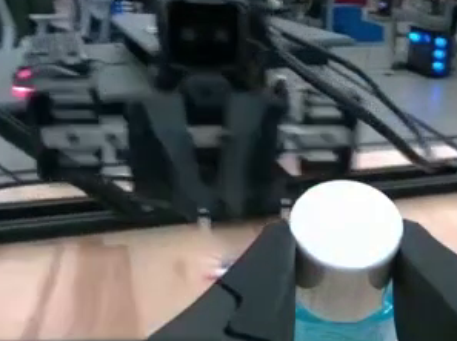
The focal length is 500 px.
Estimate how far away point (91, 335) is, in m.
0.45
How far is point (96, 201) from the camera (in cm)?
64.3
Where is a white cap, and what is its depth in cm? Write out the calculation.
Pixel: (345, 217)
Edge pixels: (346, 180), (346, 320)
Size in pixels = 320 - 180 = 140 px
Physical size ≈ 3.0 cm
Depth = focal length * physical size / size in pixels = 500 * 3.0 / 140 = 10.7 cm
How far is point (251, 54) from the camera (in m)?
0.28
